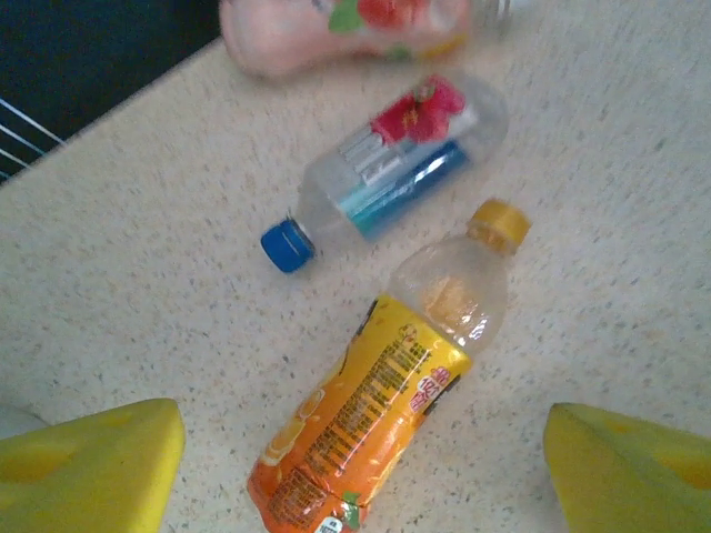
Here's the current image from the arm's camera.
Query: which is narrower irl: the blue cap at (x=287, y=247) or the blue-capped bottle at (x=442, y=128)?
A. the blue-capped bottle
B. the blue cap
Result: B. the blue cap
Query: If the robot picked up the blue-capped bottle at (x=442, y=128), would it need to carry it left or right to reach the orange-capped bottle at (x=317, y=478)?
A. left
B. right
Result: A. left
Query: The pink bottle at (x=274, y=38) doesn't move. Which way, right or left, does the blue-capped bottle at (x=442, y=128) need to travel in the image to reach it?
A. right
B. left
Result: B. left
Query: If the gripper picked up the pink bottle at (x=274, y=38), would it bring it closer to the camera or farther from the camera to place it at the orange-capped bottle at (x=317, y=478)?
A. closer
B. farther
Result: A. closer
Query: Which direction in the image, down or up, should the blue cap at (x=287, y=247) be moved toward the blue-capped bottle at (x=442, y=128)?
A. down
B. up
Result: B. up
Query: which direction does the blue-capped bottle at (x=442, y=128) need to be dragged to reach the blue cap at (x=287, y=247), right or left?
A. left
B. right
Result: A. left
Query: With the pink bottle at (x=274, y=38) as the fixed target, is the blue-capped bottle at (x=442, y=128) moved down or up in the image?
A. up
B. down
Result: A. up
